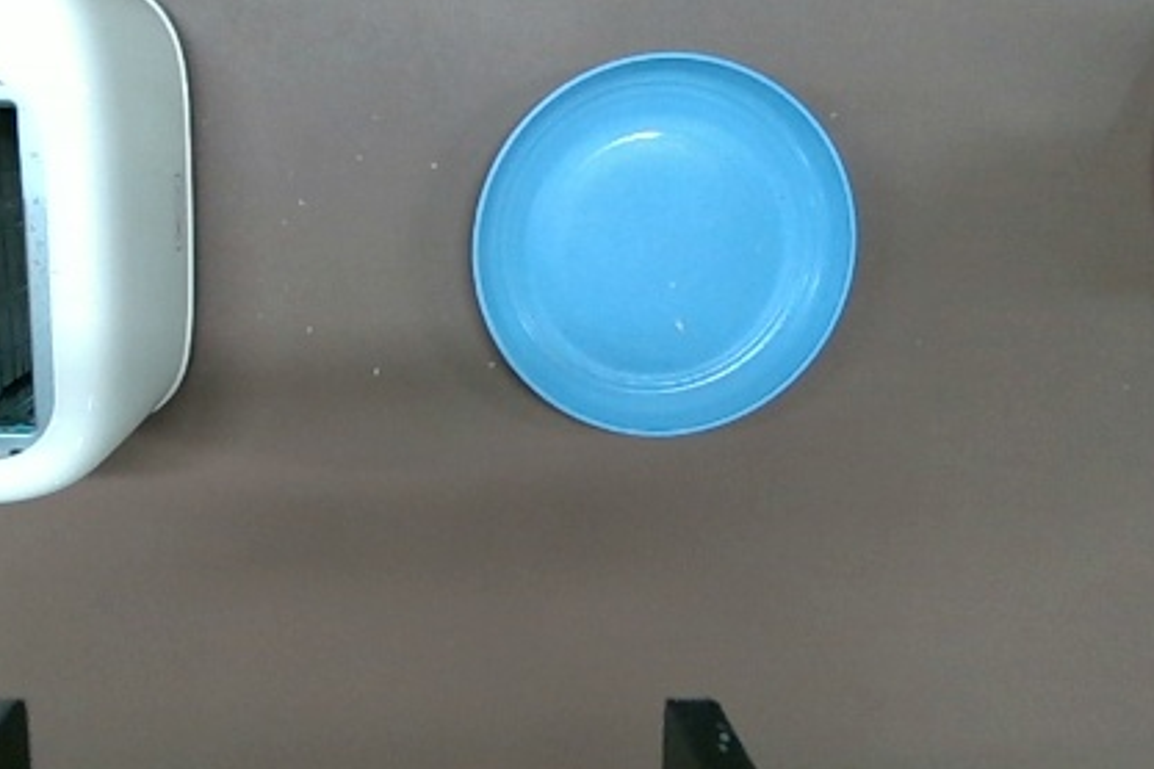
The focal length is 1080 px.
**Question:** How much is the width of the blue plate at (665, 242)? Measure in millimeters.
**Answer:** I'd estimate 196 millimeters.

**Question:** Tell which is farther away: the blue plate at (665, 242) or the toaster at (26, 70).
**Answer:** The blue plate lies farther out.

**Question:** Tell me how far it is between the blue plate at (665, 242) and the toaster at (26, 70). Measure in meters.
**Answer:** ~0.328 meters

